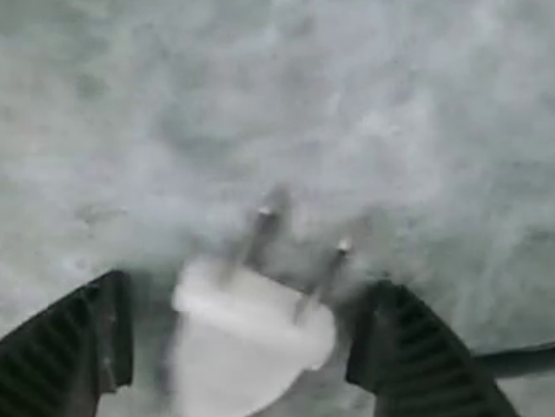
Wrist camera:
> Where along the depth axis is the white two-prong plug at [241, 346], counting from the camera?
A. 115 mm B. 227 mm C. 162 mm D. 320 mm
A.
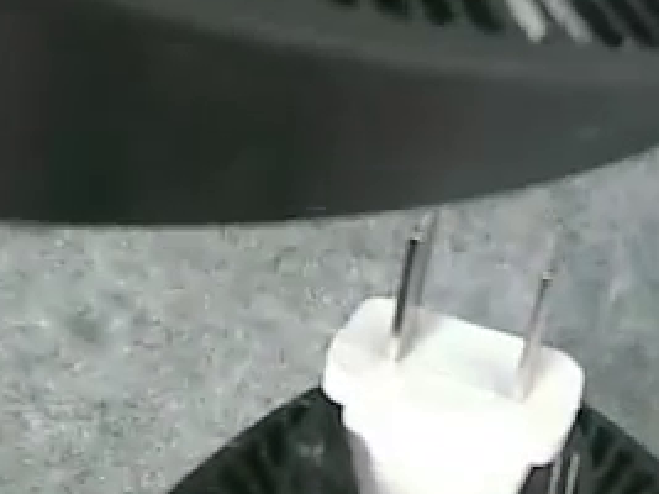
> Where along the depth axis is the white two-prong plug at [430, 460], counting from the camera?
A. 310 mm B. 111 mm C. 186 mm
B.
